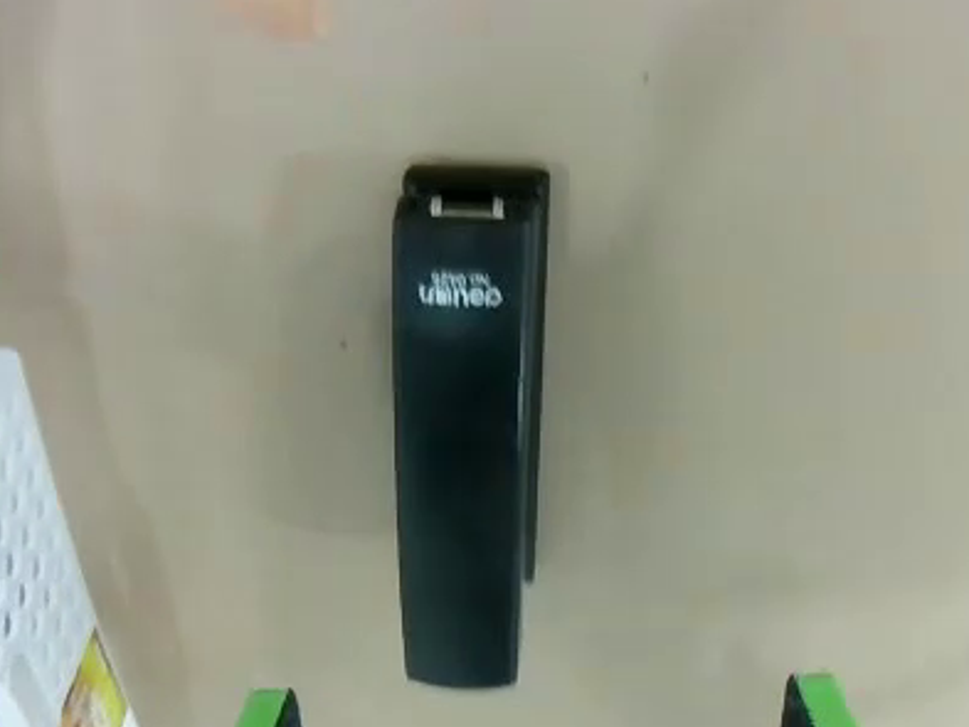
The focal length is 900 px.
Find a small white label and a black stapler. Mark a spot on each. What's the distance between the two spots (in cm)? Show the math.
Small white label: at (457, 289), depth ~ 17.2 cm
Black stapler: at (467, 223), depth ~ 16.8 cm
Gap in the image plane ~ 1.3 cm
Depth gap = 17.2 - 16.8 = 0.4 cm
Distance = sqrt(gap in the image plane**2 + depth gap**2) = sqrt(1.3**2 + 0.4**2) = 1.4 cm
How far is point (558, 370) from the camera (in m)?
0.223
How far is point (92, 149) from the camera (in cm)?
19.1
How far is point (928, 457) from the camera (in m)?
0.234
